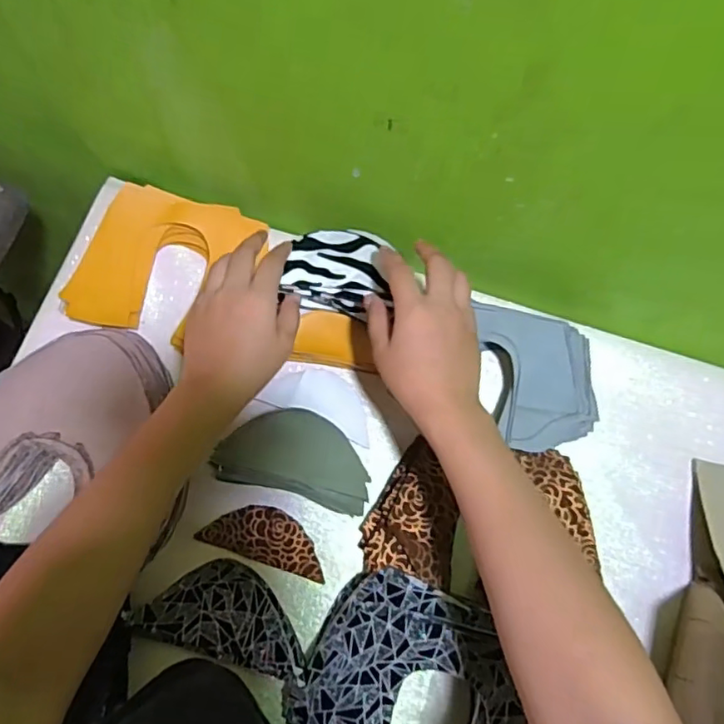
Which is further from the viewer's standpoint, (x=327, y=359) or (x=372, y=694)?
(x=327, y=359)

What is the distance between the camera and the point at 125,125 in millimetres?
504

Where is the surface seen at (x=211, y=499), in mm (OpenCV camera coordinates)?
(-128, 118, 479)

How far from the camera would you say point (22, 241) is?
95.4 centimetres

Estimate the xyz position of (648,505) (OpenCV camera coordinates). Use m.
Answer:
(0.241, 0.125, 0.517)

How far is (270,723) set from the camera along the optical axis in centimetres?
42.3

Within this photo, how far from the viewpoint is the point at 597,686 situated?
0.291 m

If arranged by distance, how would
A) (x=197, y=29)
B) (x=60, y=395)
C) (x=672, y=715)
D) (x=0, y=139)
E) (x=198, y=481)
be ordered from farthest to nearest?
(x=0, y=139)
(x=198, y=481)
(x=60, y=395)
(x=197, y=29)
(x=672, y=715)

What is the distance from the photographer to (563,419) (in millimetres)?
489

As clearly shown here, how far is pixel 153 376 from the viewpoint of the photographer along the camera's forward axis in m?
0.470

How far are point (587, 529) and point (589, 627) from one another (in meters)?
0.174

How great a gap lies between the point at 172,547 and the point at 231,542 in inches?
1.95

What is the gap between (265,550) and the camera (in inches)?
18.47

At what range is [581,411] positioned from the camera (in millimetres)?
491

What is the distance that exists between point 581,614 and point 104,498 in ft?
0.890

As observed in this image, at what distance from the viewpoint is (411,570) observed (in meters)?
0.449

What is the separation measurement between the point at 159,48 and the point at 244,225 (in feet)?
0.515

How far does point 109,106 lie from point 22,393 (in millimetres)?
249

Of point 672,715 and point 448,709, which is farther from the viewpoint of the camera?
point 448,709

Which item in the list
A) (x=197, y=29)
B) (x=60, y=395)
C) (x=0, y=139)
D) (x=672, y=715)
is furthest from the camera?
(x=0, y=139)

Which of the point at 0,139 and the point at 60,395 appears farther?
the point at 0,139

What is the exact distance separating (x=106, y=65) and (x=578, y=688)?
510 mm

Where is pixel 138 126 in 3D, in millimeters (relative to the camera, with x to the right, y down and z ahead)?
(-192, -199, 498)
